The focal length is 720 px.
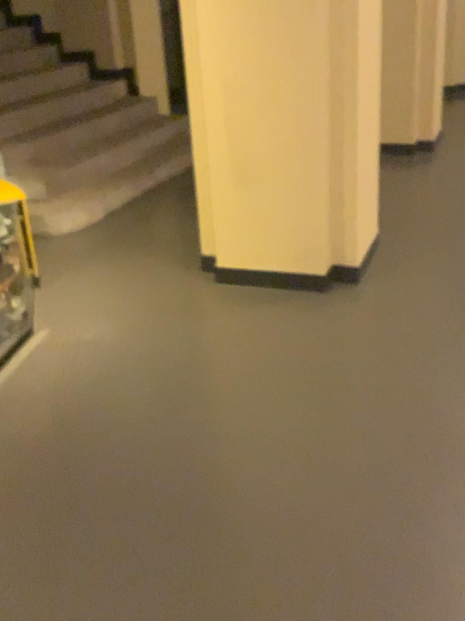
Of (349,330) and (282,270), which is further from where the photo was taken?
(282,270)

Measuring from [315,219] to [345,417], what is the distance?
1095 mm

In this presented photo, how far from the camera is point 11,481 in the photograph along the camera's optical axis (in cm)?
228

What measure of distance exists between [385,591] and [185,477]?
0.71m

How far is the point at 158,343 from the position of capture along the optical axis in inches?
120

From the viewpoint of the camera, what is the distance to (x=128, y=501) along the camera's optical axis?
2162mm

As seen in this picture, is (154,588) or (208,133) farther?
(208,133)

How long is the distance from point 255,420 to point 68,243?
85.3 inches

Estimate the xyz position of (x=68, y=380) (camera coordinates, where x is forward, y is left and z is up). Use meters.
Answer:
(2.82, 0.64, -0.27)

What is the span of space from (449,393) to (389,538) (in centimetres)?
77

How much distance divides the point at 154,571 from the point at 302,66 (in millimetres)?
2061

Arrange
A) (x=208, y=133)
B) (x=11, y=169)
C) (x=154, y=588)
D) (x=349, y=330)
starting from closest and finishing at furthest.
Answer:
1. (x=154, y=588)
2. (x=349, y=330)
3. (x=208, y=133)
4. (x=11, y=169)

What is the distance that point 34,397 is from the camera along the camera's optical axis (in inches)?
107

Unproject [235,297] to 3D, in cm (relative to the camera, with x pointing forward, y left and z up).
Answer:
(343, -1, 6)

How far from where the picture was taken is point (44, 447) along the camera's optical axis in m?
2.42

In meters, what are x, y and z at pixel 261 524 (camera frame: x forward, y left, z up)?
(2.03, -0.08, -0.59)

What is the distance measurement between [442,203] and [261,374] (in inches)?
91.9

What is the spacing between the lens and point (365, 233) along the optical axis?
3433 millimetres

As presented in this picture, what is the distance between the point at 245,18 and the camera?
2975mm

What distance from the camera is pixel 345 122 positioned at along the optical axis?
126 inches

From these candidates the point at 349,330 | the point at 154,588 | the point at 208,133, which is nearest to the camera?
the point at 154,588

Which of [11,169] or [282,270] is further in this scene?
[11,169]

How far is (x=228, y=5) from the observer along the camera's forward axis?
2.98 m
